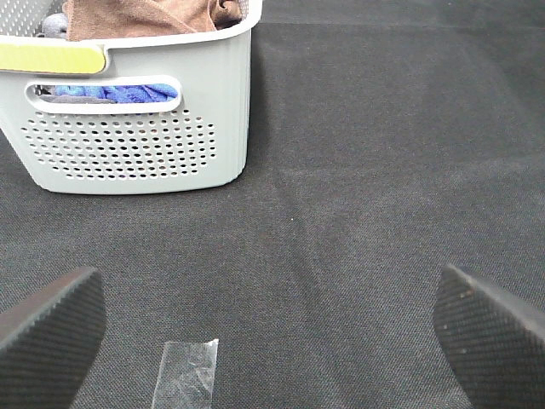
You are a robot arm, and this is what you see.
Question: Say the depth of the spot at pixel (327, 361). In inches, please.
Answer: I'd say 14 inches.

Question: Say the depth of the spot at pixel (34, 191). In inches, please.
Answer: I'd say 18 inches.

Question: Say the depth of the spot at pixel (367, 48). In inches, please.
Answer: I'd say 27 inches.

